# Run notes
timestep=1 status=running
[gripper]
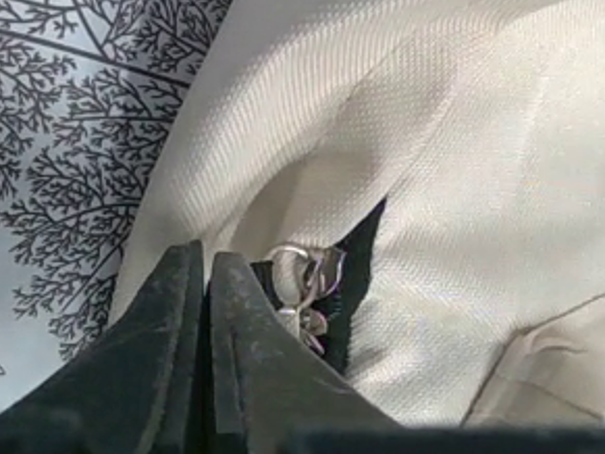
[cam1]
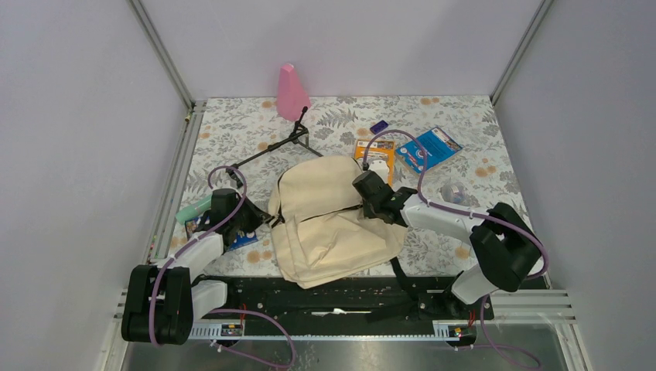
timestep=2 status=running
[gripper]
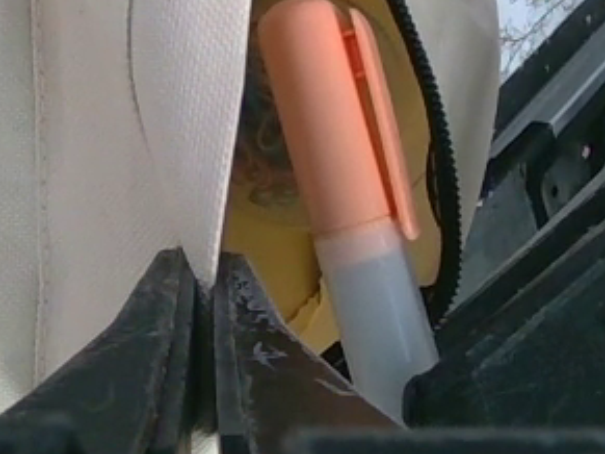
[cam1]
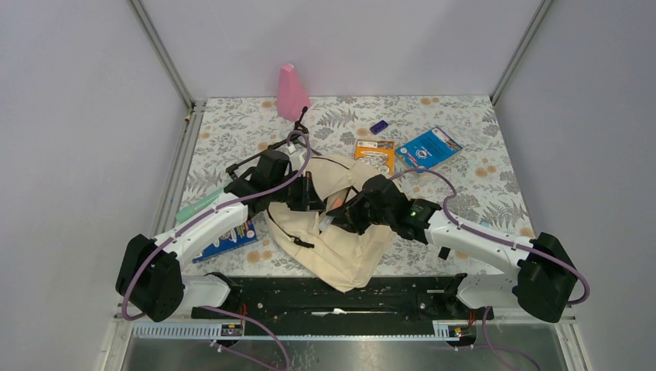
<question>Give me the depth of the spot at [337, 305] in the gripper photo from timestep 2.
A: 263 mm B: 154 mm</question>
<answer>B</answer>
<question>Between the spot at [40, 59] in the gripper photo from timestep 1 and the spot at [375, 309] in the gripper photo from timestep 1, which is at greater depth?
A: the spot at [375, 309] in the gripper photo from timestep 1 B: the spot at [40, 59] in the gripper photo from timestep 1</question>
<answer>A</answer>
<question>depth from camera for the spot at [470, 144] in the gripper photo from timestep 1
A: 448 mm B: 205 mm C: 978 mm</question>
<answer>B</answer>
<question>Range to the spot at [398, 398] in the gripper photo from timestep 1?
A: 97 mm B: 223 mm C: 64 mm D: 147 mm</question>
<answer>B</answer>
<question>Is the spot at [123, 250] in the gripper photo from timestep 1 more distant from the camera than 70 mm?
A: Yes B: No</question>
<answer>A</answer>
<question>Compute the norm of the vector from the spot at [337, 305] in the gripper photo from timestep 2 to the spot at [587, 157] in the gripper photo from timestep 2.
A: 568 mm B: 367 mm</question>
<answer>B</answer>
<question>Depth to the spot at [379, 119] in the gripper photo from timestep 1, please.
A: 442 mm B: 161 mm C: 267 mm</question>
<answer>B</answer>
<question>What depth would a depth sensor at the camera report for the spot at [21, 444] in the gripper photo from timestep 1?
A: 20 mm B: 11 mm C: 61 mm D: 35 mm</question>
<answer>D</answer>
